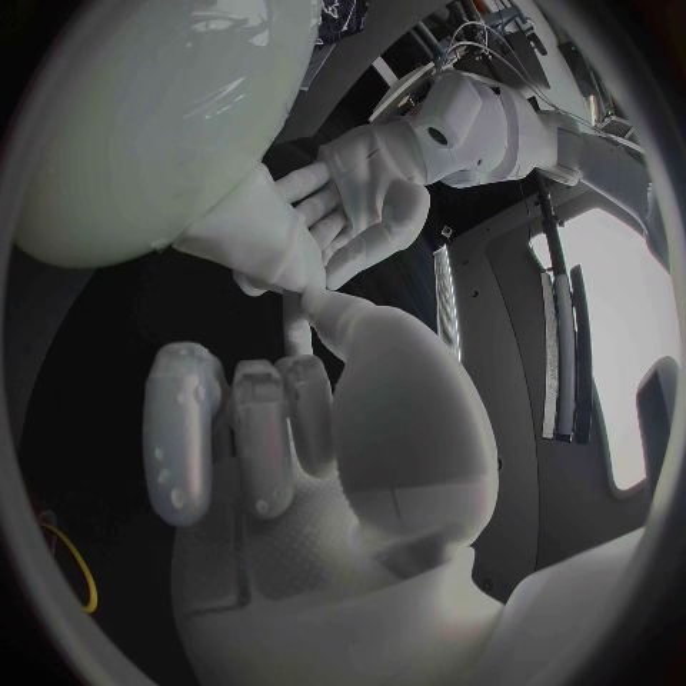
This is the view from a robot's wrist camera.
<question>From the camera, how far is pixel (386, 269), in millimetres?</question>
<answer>1315 mm.</answer>
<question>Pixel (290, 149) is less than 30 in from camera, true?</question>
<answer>No.</answer>
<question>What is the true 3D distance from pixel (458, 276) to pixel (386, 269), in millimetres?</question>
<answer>1537 mm.</answer>
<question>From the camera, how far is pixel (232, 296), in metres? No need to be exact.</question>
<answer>0.53 m.</answer>
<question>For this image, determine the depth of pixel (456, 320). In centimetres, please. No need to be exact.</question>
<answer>191 cm.</answer>
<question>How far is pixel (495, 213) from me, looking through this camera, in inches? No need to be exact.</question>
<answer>79 in.</answer>
